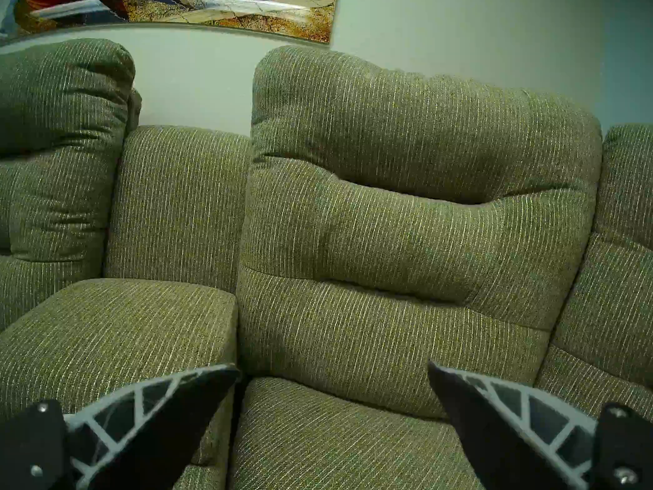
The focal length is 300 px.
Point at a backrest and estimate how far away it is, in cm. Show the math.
Location: (416, 224)
Endpoints: (245, 208), (575, 273)
Size in pixels = sqrt((575 - 245)^2 + (273 - 208)^2) = 336 px
Physical size ≈ 62.4 cm
Depth = focal length * physical size / size in pixels = 300 * 62.4 / 336 = 55.7 cm
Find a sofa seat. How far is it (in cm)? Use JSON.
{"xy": [100, 336], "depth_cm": 34.6}
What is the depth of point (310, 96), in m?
0.537
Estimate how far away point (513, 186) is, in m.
0.519
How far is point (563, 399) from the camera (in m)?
0.467
